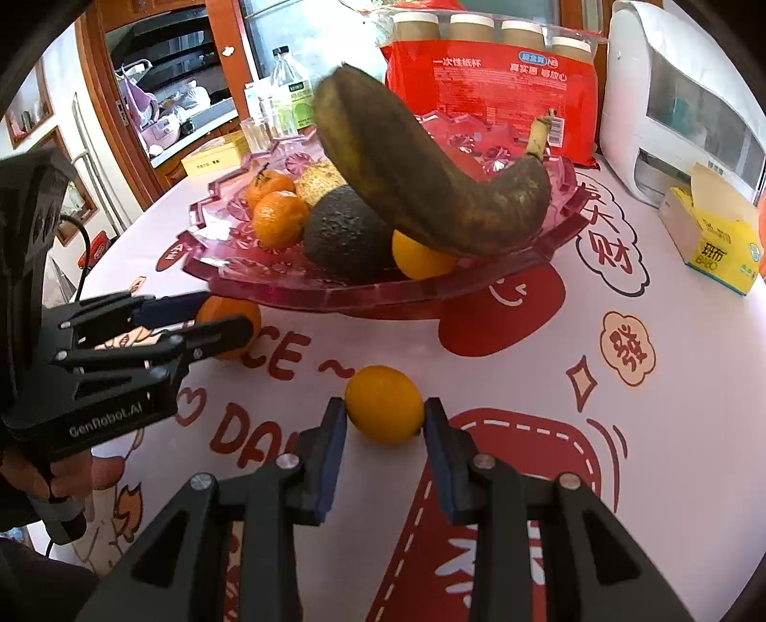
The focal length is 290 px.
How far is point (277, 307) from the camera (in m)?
0.103
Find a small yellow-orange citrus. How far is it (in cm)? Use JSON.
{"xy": [384, 403], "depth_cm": 10.7}
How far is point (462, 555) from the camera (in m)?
0.096
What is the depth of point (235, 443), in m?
0.138
